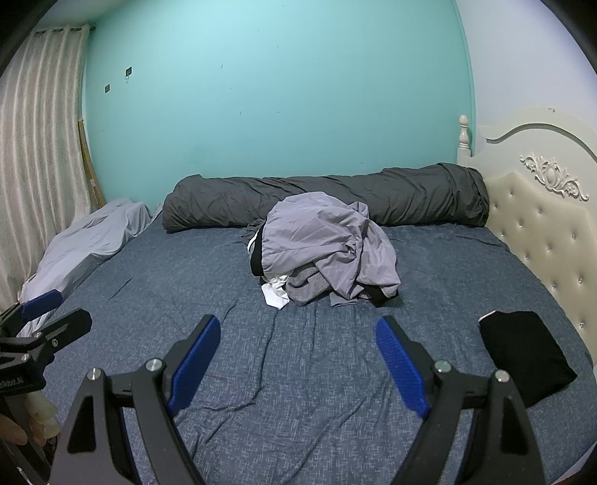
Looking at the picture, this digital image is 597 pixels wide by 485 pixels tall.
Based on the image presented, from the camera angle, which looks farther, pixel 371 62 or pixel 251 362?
pixel 371 62

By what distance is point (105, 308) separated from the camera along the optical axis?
0.629m

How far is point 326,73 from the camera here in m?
1.025

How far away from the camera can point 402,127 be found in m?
1.105

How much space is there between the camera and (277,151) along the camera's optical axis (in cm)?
126.3

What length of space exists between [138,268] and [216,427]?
821 mm

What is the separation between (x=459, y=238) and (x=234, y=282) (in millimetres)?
970

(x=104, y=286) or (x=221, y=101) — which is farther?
(x=221, y=101)

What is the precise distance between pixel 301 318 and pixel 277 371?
6.96 inches

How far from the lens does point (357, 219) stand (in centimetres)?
67.8

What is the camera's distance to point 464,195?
88.1 cm

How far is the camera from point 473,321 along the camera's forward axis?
0.493 m

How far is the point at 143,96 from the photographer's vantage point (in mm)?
1121

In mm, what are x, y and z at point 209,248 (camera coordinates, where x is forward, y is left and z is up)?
(989, 400, -26)

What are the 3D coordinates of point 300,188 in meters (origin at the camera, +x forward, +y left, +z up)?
(1.164, -0.013, 0.279)

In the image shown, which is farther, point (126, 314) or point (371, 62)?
point (371, 62)

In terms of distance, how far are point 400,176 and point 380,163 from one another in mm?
162
